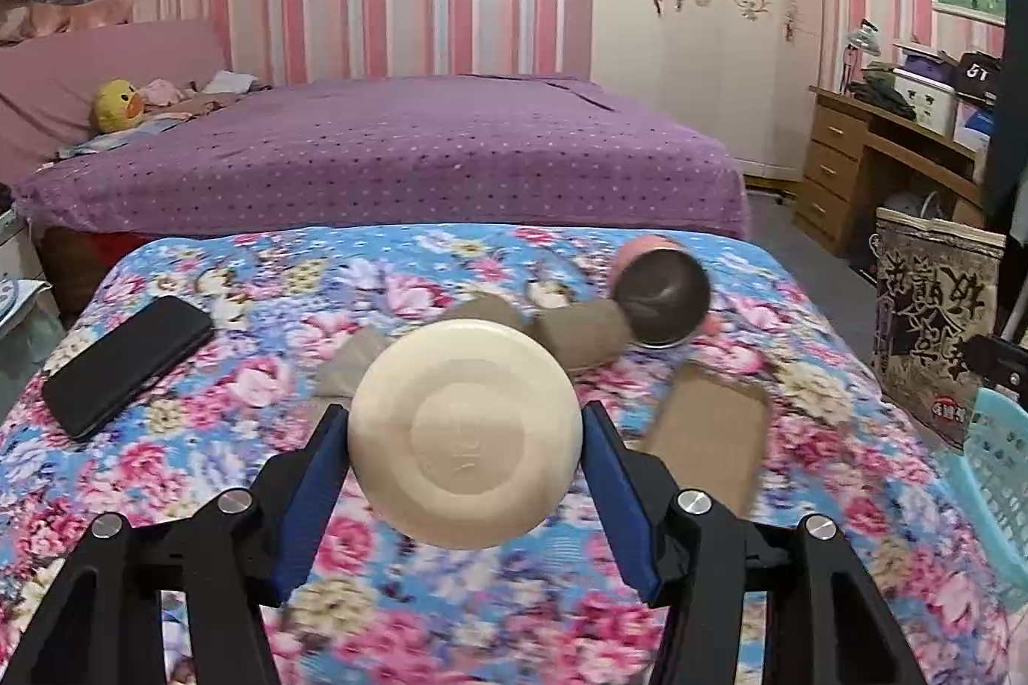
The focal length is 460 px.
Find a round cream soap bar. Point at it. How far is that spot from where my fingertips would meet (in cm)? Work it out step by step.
Where the fingertips would meet: at (461, 419), depth ≈ 13.1 cm
Round cream soap bar: at (463, 432), depth ≈ 10.3 cm
Forward = object depth − fingertip depth = 10.3 − 13.1 = -2.8 cm
Right of the fingertips ≈ 0.1 cm
Down from the fingertips ≈ -0.4 cm
Total distance = √(forward² + right² + down²) = √((-2.8)² + 0.1² + (-0.4)²) = 2.8 cm
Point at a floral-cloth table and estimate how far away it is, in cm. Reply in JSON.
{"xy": [90, 496], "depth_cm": 18.9}
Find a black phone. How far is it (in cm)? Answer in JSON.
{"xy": [131, 365], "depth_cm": 27.3}
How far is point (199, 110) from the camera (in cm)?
163.8
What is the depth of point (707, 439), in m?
0.239
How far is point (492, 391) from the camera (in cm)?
10.6
